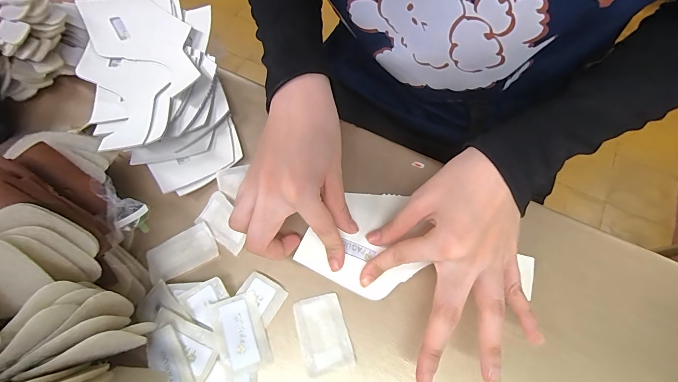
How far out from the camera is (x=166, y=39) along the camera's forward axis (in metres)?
0.364

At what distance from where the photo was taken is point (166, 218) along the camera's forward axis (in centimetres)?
29.8

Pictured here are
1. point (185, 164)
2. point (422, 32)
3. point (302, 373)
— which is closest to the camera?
point (302, 373)

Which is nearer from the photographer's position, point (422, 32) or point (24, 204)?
point (24, 204)

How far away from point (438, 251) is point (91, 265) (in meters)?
0.231

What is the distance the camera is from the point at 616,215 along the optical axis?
3.463 feet

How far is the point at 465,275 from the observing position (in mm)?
228

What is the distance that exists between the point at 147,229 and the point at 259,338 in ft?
0.461

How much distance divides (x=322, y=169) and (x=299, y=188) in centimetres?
2.6

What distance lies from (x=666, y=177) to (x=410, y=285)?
4.272ft

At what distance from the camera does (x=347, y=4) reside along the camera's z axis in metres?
0.284

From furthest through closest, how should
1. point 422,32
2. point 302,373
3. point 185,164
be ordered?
point 185,164 > point 422,32 > point 302,373

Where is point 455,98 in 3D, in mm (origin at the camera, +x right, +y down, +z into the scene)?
(111, -88, 316)

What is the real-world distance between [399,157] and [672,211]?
1179 millimetres

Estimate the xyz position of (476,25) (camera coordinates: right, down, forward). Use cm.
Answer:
(9.7, -11.7, 23.4)

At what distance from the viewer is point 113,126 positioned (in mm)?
299

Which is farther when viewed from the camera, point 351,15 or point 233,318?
point 351,15

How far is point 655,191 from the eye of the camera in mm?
1072

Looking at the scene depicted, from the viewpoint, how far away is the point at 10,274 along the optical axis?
0.593 ft

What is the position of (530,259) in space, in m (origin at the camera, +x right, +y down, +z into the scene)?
(0.154, 0.055, 0.266)

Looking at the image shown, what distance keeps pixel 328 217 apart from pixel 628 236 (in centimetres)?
116.2

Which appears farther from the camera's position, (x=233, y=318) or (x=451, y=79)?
(x=451, y=79)

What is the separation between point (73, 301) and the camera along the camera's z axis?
0.613 ft
